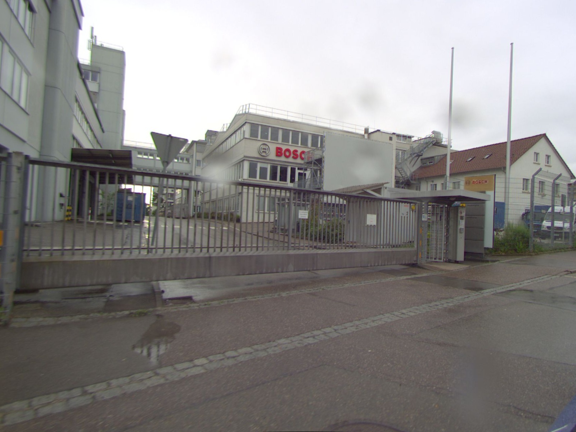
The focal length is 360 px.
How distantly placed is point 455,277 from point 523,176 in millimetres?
34357

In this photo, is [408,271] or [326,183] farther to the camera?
[326,183]

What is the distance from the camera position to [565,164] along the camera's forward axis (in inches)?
1548

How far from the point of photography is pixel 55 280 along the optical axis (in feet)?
19.7

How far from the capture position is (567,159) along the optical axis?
3920cm

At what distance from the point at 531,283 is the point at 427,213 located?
4.31 m

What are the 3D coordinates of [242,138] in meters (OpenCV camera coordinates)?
(-5.30, -8.77, 41.99)

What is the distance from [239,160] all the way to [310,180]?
9.14 m

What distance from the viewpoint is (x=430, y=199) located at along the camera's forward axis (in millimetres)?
12192

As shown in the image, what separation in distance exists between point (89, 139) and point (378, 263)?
42.1 metres

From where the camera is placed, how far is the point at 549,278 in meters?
8.99

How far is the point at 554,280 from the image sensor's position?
8756 millimetres

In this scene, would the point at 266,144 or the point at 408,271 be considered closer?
the point at 408,271

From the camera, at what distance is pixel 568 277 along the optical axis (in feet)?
30.4

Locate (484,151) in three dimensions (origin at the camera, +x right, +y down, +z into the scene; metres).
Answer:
(24.51, -7.83, 43.41)

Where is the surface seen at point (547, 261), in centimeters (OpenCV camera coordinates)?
(914, 155, 1218)

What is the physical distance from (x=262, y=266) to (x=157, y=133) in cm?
377

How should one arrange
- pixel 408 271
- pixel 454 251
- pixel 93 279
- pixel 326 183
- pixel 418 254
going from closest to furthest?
pixel 93 279 → pixel 408 271 → pixel 418 254 → pixel 454 251 → pixel 326 183

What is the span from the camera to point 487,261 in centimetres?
1269

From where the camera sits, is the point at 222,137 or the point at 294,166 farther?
the point at 222,137

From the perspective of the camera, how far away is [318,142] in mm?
44317

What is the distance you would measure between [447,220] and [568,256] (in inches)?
217

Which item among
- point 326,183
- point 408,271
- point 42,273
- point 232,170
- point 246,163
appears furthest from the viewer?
point 232,170
